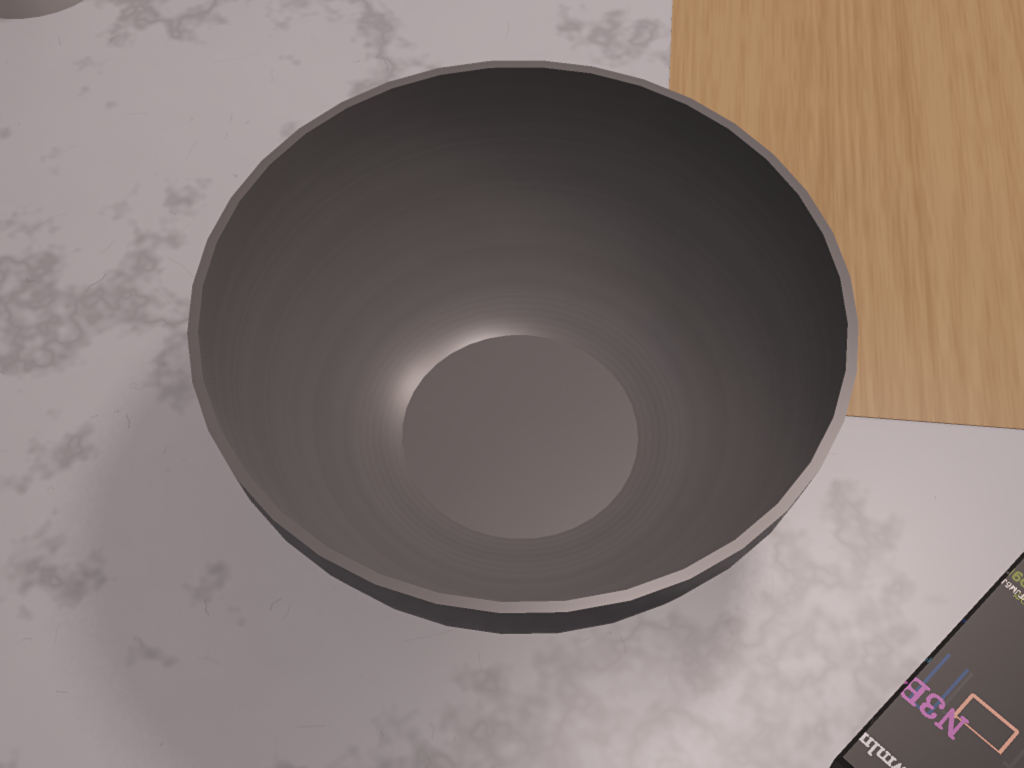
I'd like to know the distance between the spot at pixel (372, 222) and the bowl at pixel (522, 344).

Roughly 2.5 in

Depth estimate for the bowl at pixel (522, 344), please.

Roughly 19.9 in

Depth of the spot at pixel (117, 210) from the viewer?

Roughly 21.3 in

